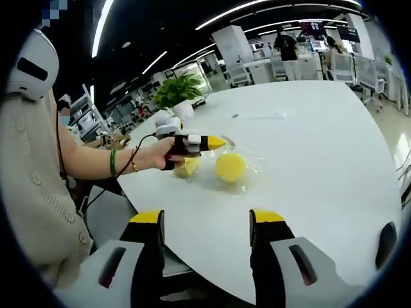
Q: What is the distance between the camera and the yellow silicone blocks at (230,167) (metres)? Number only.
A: 0.310
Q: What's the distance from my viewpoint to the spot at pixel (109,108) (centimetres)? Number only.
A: 482.8
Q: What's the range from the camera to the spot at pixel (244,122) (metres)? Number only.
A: 0.567
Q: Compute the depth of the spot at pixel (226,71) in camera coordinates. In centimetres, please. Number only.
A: 323.7
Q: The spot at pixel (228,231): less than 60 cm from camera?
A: yes
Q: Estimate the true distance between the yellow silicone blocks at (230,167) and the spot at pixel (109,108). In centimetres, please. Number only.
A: 670.0
